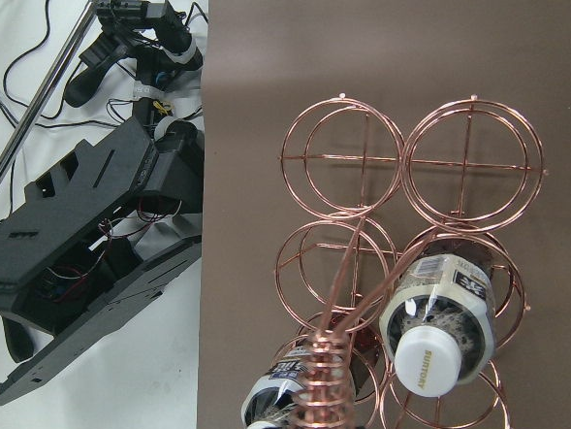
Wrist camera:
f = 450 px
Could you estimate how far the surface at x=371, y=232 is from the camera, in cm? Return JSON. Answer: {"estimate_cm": 43.7}
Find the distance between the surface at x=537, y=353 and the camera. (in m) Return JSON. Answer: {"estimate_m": 0.397}
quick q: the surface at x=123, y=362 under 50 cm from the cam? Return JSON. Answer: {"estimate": false}
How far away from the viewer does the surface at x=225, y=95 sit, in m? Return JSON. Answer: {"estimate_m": 0.479}
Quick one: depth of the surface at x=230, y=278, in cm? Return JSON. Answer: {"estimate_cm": 49.1}
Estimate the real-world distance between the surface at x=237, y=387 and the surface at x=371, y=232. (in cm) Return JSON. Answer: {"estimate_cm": 22.9}
